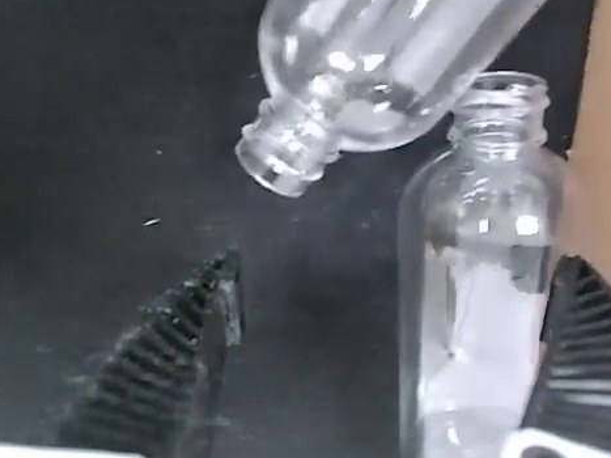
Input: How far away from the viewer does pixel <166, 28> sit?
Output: About 5.4 inches
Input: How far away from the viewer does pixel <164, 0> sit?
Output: About 5.3 inches
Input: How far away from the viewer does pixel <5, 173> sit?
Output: About 6.0 inches
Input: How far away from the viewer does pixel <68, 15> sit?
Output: About 5.3 inches
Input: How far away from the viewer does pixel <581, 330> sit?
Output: About 4.1 inches
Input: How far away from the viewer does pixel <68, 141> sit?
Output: About 5.9 inches
